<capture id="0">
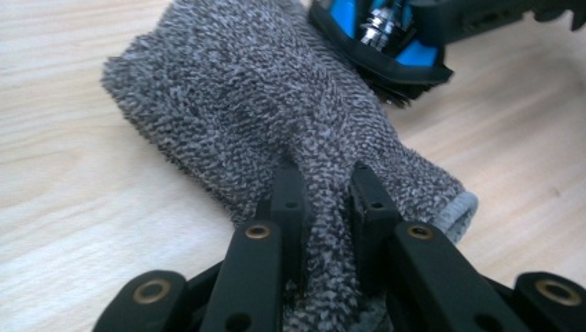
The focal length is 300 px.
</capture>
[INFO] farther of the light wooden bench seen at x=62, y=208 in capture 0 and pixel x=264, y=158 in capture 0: the light wooden bench seen at x=62, y=208 in capture 0
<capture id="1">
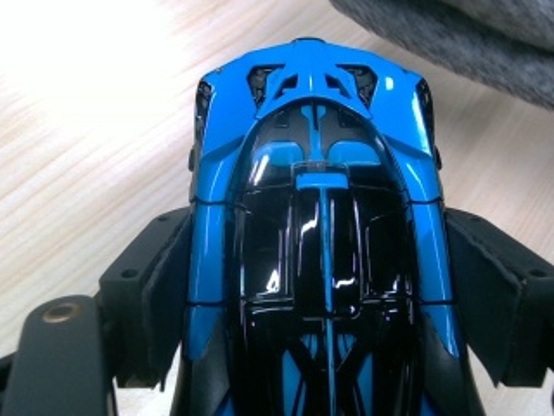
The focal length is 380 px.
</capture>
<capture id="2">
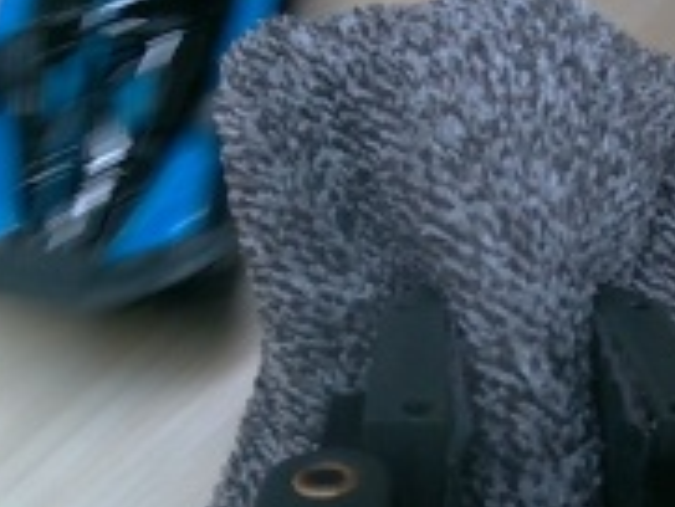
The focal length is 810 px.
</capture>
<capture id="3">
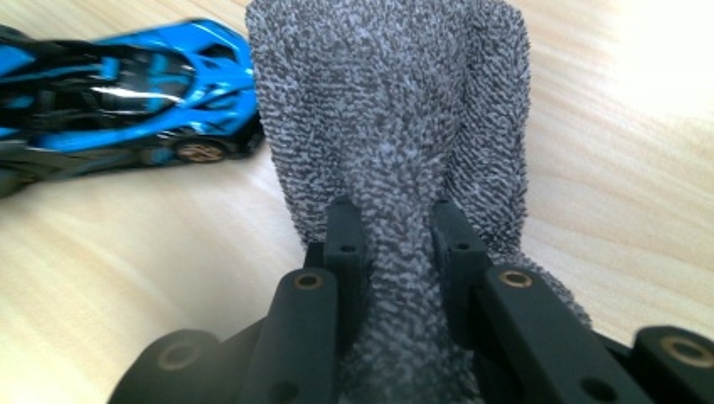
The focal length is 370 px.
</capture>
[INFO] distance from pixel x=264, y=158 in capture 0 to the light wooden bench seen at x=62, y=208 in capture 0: 82 mm
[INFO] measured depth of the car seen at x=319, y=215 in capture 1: 72 mm
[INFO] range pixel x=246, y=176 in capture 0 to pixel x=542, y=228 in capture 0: 150 mm
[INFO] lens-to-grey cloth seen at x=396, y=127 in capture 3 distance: 96 mm
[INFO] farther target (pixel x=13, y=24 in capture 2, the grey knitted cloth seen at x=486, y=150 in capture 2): pixel x=13, y=24 in capture 2
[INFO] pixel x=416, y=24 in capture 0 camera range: 135 mm
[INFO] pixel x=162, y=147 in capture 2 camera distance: 174 mm
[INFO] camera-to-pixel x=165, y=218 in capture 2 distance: 166 mm
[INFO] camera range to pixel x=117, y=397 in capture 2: 179 mm
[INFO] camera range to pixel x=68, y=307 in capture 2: 155 mm
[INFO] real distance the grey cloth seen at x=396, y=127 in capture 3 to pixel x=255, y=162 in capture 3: 97 mm
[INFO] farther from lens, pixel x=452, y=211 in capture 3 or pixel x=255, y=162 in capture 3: pixel x=255, y=162 in capture 3
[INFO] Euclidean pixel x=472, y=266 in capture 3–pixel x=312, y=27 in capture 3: 77 mm
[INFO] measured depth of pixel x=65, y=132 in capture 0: 120 mm
